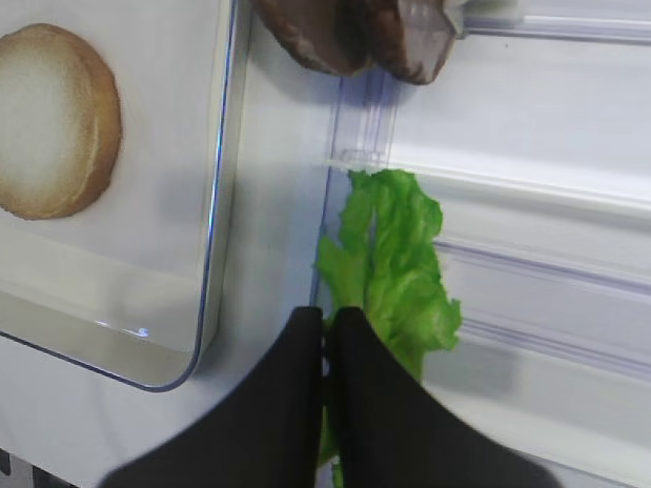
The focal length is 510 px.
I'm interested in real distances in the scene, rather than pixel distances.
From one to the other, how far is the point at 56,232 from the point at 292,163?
0.15 m

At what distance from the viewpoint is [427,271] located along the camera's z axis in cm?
12.8

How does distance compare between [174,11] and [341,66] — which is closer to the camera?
[341,66]

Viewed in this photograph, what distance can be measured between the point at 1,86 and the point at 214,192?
12.8 centimetres

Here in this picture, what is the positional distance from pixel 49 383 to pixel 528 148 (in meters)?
0.29

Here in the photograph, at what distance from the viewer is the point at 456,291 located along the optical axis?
206 mm

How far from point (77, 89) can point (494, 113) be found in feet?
0.61

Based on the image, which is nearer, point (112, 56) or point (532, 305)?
point (532, 305)

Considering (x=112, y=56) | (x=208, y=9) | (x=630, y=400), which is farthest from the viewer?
(x=112, y=56)

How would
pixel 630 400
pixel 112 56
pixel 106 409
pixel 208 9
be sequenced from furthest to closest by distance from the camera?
pixel 106 409, pixel 112 56, pixel 208 9, pixel 630 400

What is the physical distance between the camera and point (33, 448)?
319 mm

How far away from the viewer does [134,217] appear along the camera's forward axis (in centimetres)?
26.0

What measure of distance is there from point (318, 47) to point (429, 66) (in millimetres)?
34

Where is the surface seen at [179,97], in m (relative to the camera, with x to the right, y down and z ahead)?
(-0.068, -0.068, 0.238)

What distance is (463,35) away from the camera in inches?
7.47

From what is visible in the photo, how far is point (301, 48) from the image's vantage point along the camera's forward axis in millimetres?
145

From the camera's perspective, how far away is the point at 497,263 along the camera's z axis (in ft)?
0.65

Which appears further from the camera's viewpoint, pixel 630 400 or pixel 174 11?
pixel 174 11

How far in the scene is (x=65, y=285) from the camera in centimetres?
28.7

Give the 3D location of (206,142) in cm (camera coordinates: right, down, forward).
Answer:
(-5.5, -4.7, 23.6)

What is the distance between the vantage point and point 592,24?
17.3 cm

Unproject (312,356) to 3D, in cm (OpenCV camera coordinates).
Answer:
(-0.2, 2.1, 9.5)

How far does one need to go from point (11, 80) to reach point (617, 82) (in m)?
0.27
